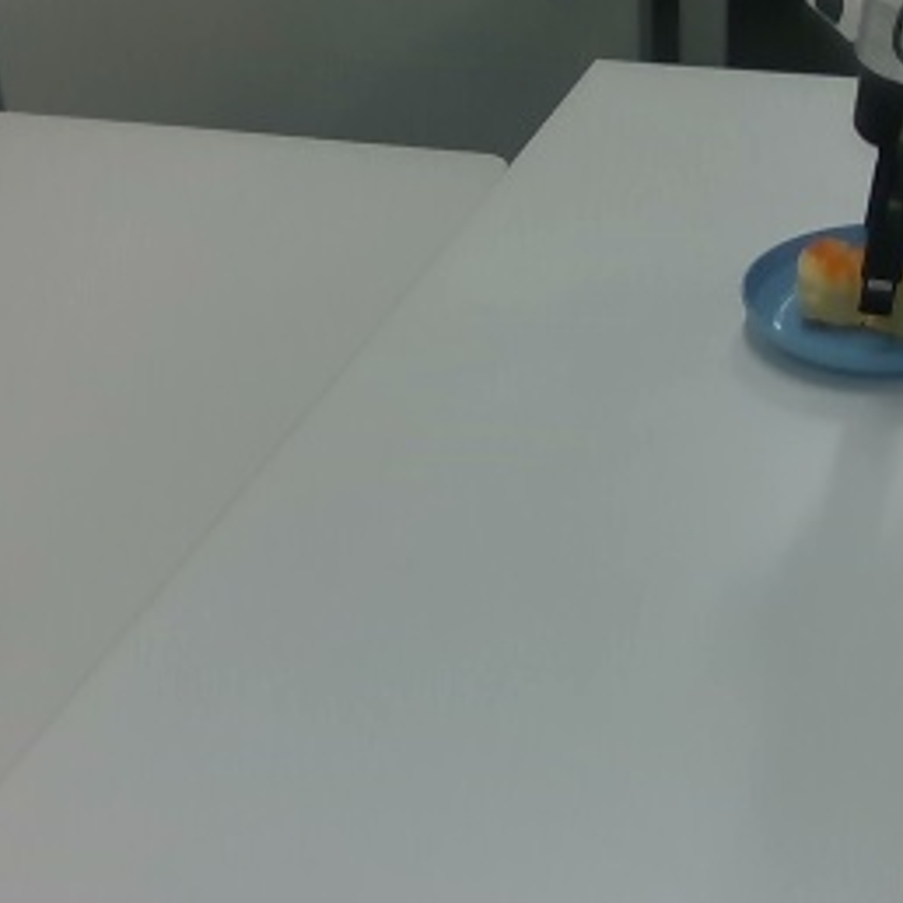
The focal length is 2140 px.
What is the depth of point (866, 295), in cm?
143.8
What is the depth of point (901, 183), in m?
1.373
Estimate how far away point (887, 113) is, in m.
1.347
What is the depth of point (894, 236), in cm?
137.2
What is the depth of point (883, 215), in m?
1.360
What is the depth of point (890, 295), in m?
1.433
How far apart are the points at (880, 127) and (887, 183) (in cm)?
3.8
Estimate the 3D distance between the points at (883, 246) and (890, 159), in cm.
5.5
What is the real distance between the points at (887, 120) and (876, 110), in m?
0.009
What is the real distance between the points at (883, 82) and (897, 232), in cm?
9.5
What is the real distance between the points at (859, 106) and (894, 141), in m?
0.034
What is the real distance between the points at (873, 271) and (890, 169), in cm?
6.6
